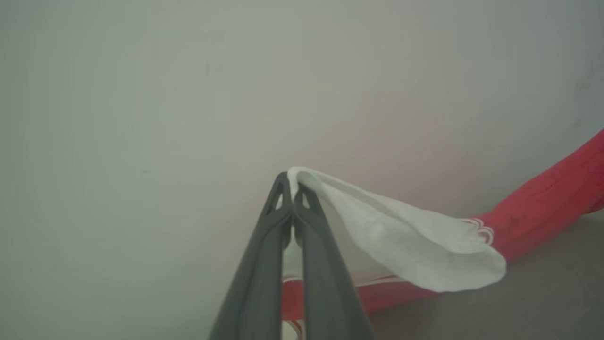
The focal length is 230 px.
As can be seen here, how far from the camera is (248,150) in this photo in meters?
0.329

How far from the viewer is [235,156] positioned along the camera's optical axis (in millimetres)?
325

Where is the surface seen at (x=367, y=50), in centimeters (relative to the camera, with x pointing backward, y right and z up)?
(-32.0, 9.1, 15.3)

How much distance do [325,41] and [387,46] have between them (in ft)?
0.300

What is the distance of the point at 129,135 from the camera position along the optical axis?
281mm

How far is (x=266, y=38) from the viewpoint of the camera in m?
0.287

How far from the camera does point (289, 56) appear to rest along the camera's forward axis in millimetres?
300

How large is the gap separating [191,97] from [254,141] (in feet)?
0.316

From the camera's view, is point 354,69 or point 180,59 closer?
point 180,59

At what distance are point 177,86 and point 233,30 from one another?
0.316 feet

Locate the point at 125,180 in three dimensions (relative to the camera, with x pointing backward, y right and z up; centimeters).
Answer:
(-29.4, -22.9, -2.5)

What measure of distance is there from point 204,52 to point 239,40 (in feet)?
0.144

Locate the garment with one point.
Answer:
[415,246]

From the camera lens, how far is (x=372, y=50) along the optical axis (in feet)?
1.054

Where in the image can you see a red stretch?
[547,207]

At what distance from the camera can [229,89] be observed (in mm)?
298

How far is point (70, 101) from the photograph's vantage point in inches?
9.88
